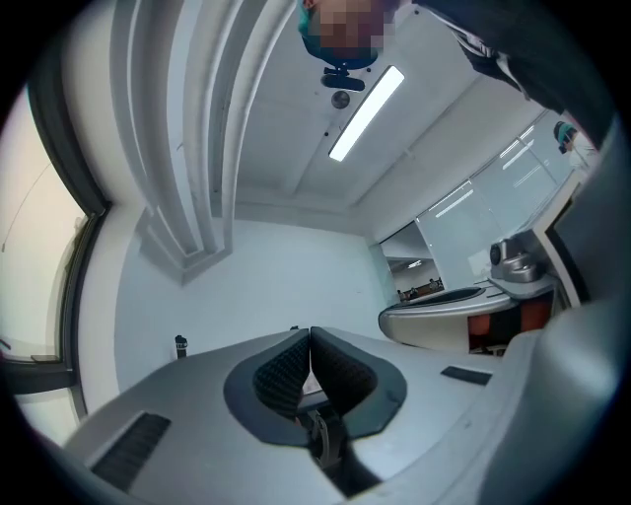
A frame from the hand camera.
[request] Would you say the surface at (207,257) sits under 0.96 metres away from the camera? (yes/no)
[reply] no
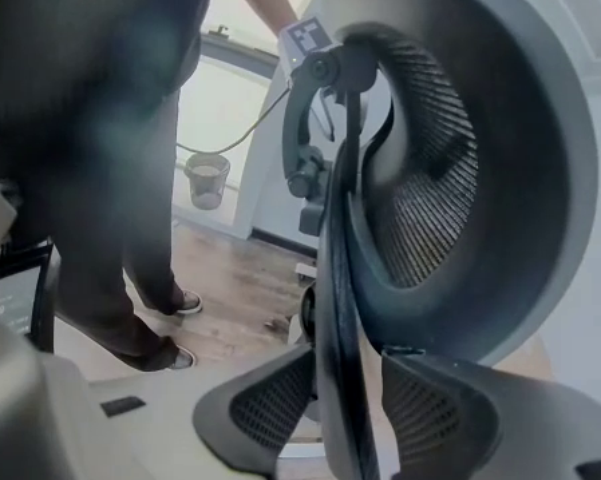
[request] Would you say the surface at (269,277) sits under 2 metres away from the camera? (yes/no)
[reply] yes
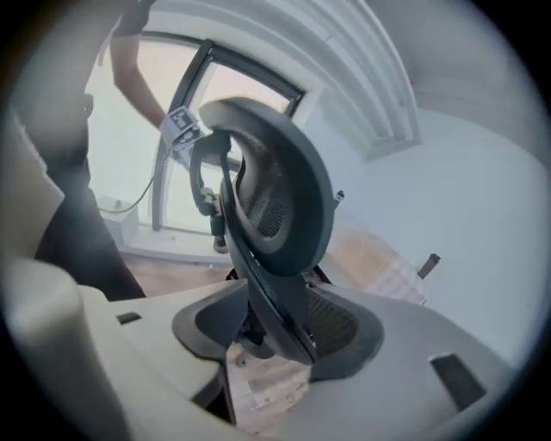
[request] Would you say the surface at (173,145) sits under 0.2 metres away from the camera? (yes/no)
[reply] no
